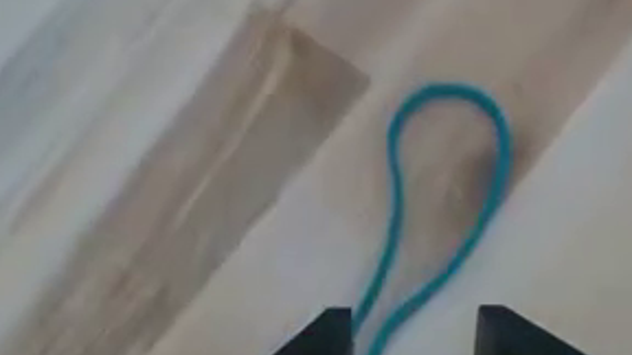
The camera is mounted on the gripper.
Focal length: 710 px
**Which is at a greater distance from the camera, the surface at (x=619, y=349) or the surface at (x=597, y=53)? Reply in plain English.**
That's the surface at (x=597, y=53).

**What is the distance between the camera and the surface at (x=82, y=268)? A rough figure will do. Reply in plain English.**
18 cm.

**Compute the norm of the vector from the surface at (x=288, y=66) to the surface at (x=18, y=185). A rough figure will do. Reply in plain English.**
Around 8 cm.

